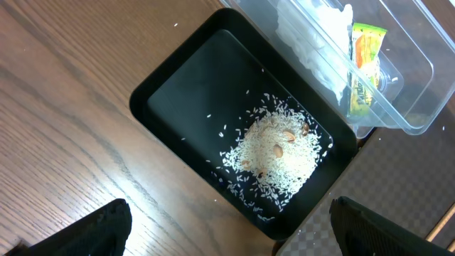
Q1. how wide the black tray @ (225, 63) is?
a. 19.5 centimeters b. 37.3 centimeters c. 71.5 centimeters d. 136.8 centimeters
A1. a.

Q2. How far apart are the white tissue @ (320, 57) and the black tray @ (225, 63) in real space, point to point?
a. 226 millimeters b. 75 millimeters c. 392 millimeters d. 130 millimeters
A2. d.

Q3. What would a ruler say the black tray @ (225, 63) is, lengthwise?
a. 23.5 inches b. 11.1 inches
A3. b.

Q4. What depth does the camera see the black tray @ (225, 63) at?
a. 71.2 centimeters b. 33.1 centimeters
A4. b.

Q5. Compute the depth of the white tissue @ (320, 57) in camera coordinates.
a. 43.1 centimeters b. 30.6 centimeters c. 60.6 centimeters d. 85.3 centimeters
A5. b.

